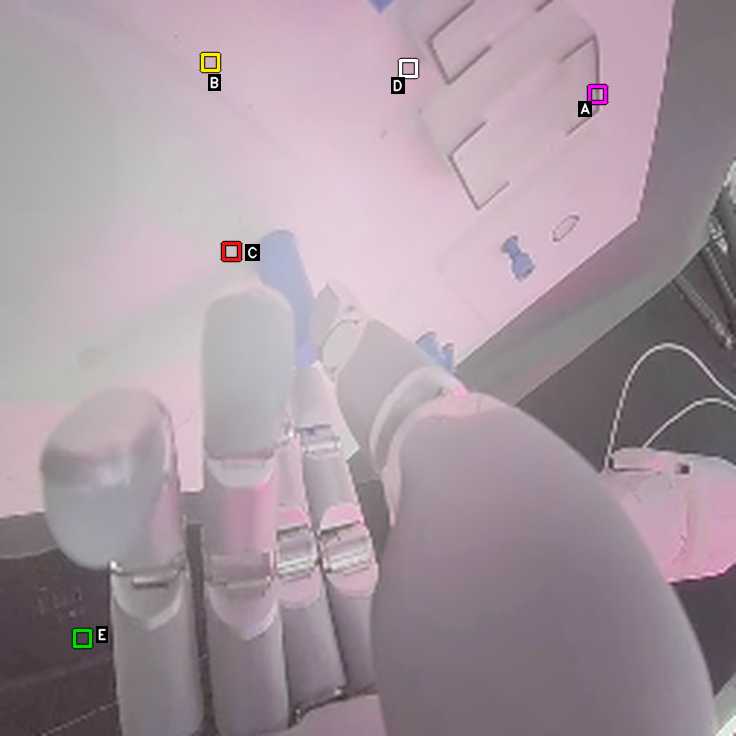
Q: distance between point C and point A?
about 15.5 cm

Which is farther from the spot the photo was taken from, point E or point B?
point E

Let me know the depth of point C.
about 14.8 cm

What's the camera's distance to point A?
about 13.4 cm

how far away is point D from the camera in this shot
about 12.3 cm

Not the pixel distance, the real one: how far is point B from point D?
about 6.4 cm

